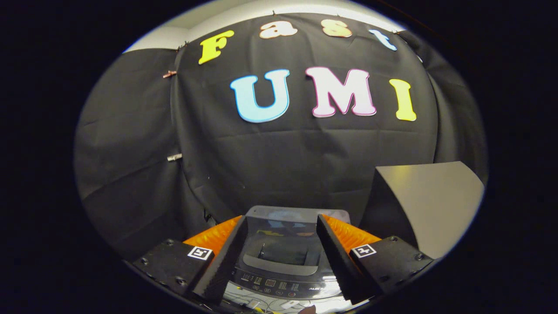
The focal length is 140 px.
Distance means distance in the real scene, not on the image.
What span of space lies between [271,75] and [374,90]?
1.802 feet

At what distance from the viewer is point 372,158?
2.198 feet

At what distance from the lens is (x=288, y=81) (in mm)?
608

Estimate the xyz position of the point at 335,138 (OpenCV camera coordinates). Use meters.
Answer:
(0.264, -0.140, 0.673)

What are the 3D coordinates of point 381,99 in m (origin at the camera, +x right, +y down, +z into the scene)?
(0.529, -0.386, 0.552)

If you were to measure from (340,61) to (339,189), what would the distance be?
0.829m

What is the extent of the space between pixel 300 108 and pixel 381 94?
472mm

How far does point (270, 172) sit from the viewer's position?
30.99 inches

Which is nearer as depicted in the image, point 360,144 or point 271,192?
point 360,144

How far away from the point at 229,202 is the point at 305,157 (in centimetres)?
62.7

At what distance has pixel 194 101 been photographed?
706 millimetres

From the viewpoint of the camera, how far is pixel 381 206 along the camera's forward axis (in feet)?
0.751

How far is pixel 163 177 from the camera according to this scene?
70.1cm

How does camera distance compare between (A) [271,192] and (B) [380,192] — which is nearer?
(B) [380,192]

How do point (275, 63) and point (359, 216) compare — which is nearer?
point (275, 63)

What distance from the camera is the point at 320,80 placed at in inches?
22.94

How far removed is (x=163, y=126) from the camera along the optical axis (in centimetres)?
68.3
